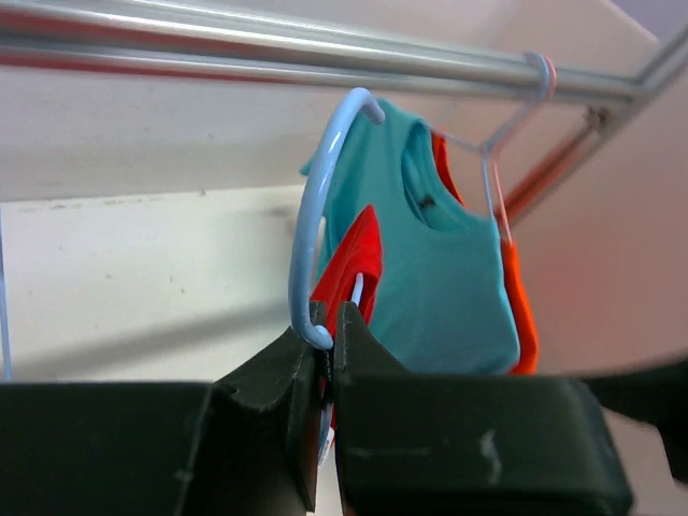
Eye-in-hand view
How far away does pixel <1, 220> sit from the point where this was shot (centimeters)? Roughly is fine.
approx. 62 cm
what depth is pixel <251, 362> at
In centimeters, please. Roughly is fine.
approx. 9 cm
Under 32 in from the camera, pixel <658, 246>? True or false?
true
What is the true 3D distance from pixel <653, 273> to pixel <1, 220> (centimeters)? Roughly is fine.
approx. 95 cm
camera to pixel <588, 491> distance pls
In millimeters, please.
approx. 29 mm
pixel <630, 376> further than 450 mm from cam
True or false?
false
